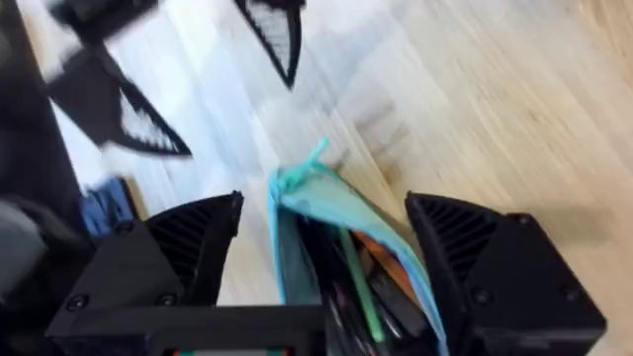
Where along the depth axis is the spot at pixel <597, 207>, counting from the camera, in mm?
Close to 305 mm.
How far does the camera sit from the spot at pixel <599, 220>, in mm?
Around 304 mm.
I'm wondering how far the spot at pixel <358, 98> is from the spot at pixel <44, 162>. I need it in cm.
It comes to 45.4 cm.
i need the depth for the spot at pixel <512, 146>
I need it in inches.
That's 13.0 in.
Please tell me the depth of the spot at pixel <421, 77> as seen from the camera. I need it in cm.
Its depth is about 36.4 cm.
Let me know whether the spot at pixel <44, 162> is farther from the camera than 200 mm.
yes
